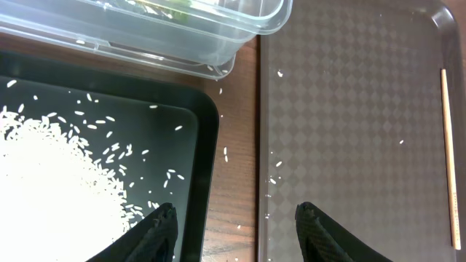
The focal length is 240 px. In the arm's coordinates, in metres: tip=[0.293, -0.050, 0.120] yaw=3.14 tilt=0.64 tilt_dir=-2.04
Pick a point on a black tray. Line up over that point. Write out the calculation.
Black tray: pixel (60, 82)
Going straight down, the gripper lands at: (188, 182)
Offset right in the picture ≈ -0.105 m
Offset up in the picture ≈ 0.082 m
Picture right, in the arm's axes = (cos(yaw), sin(yaw)) = (cos(3.14), sin(3.14)) = (-1.000, 0.002)
Picture up, in the arm's axes = (-sin(yaw), cos(yaw)) = (-0.002, -1.000)
Move = offset right × picture right + offset up × picture up = -0.105 × (-1.000, 0.002) + 0.082 × (-0.002, -1.000) = (0.105, -0.082) m
Target = tip + move = (0.293, -0.050) + (0.105, -0.082) = (0.398, -0.132) m
Length of the move = √(0.105² + (-0.082)²) = 0.133 m
Lined up already (within 0.02 m)? 0.133 ≥ 0.02, so no
